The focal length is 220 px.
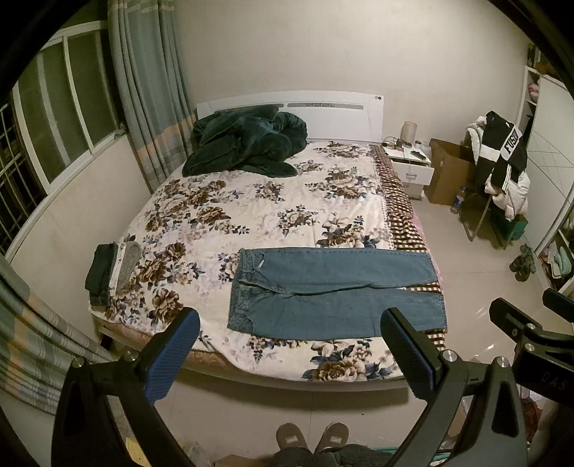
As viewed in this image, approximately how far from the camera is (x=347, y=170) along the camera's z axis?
4.744 feet

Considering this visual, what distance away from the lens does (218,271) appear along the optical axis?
36.76 inches

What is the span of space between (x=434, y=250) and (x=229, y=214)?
162.4 cm

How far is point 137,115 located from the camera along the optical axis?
47.15 inches

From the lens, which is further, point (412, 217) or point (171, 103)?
point (171, 103)

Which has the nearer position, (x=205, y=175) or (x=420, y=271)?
(x=420, y=271)

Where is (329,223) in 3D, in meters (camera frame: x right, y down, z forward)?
(0.203, -0.095, 1.065)

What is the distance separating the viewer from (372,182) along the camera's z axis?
131.7 centimetres

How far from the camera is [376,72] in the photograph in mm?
1458

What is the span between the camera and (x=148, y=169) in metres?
1.509

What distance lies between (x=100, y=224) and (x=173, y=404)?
1.289 metres

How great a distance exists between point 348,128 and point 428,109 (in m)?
0.920

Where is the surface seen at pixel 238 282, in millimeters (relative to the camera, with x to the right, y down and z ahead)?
(-209, 166, 893)

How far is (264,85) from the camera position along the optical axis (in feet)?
5.609

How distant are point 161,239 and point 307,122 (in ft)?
5.430

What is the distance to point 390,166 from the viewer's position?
1497 mm

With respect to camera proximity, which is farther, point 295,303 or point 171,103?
point 171,103
